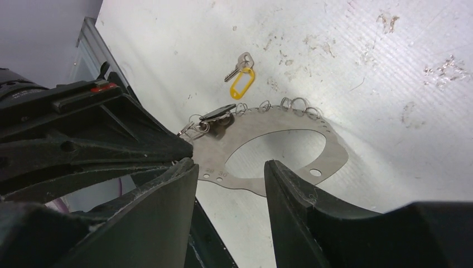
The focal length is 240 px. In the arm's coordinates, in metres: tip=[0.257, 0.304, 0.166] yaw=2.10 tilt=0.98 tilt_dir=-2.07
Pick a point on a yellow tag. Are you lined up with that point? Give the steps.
Yellow tag: pixel (235, 94)
Going straight down, the gripper lands at: (318, 140)
Offset right in the image ≈ -0.117 m
Offset up in the image ≈ 0.057 m
Image right, in the arm's axes = (cos(yaw), sin(yaw)) = (cos(2.10), sin(2.10)) = (-0.505, 0.863)
Image up, in the arm's axes = (-sin(yaw), cos(yaw)) = (-0.863, -0.505)
Move = offset right × image right + offset up × image up = -0.117 × (-0.505, 0.863) + 0.057 × (-0.863, -0.505) = (0.010, -0.130) m
New position = tip + move = (0.257, 0.304) + (0.010, -0.130) = (0.267, 0.174) m
Length of the move = √(0.010² + (-0.130)²) = 0.130 m
Lined up (within 0.02 m)? 0.130 ≥ 0.02, so no
